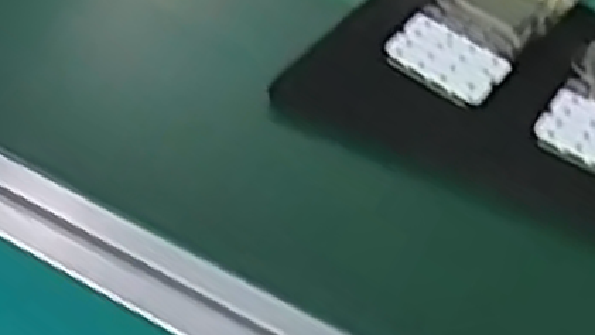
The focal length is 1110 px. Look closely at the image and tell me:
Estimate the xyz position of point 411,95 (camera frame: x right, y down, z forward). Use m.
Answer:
(0.063, -0.040, 0.613)

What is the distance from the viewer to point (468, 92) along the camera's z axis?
609 millimetres

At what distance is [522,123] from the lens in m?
0.59

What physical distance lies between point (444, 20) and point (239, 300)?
243mm

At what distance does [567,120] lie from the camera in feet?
1.91

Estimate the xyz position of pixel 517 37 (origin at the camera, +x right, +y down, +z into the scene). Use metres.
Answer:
(0.125, -0.074, 0.623)

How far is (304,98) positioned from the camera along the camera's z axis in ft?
2.04

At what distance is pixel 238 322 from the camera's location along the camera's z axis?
47.2 centimetres

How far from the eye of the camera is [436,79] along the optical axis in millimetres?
618

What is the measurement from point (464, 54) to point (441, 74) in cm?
1.8

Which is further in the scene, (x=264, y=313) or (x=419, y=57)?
(x=419, y=57)

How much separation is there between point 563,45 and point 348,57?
12.2 cm

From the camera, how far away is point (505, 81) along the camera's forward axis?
60.8 centimetres

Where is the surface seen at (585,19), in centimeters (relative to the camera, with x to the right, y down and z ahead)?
(16.3, -8.4, 61.8)

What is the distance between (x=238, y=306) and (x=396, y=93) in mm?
187

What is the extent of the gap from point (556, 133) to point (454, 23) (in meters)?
0.10

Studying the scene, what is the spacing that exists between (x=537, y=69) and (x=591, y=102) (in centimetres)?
3.7

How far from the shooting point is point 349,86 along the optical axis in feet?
2.03

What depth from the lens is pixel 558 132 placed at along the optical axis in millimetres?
579
